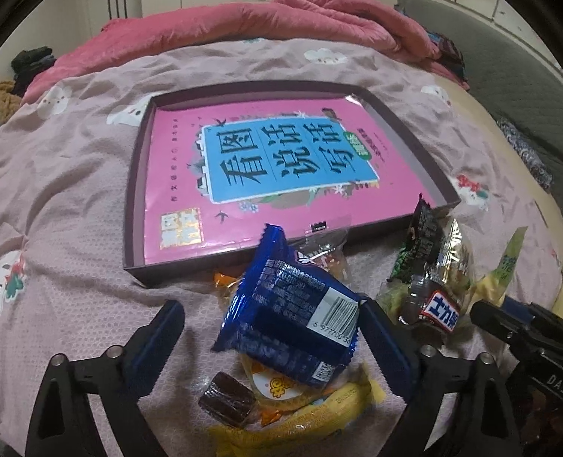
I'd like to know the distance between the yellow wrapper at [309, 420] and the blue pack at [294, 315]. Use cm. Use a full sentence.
distance from the yellow wrapper at [309, 420] to the blue pack at [294, 315] is roughly 6.5 cm
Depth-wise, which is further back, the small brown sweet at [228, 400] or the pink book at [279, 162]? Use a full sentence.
Out of the small brown sweet at [228, 400] and the pink book at [279, 162], the one further from the camera is the pink book.
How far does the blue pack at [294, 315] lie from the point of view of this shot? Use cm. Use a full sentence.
The blue pack at [294, 315] appears at a camera distance of 9.7 cm.
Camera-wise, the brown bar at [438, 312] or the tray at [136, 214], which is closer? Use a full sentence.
The brown bar at [438, 312] and the tray at [136, 214] differ in depth, and the closer of them is the brown bar.
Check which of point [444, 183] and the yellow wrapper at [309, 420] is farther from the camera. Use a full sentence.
Of the pair point [444, 183] and the yellow wrapper at [309, 420], the one farther out is point [444, 183].
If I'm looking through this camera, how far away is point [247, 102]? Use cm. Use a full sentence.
Point [247, 102] sits 26.6 cm from the camera.
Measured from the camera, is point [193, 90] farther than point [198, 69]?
no
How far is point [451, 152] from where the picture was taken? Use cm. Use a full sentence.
Measured from the camera, point [451, 152] is 28.5 cm away.
